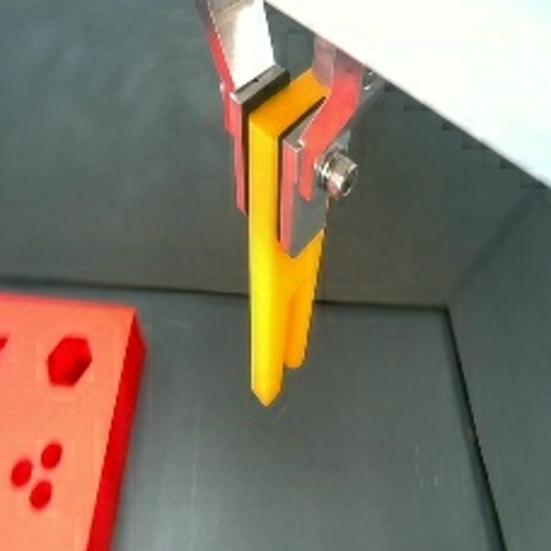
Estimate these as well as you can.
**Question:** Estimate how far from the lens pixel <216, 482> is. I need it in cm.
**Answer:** I'd estimate 31.0 centimetres.

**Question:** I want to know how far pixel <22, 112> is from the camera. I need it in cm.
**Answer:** The camera is 34.7 centimetres from pixel <22, 112>.

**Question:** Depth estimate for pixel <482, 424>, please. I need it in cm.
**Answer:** Close to 33.9 centimetres.

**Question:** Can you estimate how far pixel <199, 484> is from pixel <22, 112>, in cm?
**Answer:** About 30.6 centimetres, straight-line.

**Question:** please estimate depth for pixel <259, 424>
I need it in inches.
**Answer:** 13.2 inches, roughly.

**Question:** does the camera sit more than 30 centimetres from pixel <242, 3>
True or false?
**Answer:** False.

